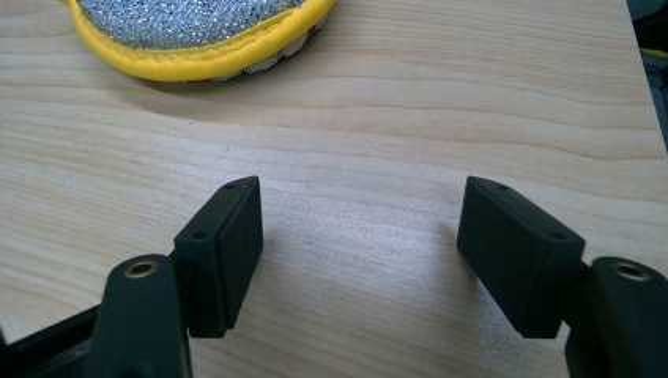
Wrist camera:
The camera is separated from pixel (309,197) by 117 millimetres.
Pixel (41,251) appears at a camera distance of 108 millimetres.
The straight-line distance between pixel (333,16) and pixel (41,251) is 147 millimetres.
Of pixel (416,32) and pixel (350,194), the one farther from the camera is pixel (416,32).
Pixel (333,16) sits 161 millimetres from the camera.
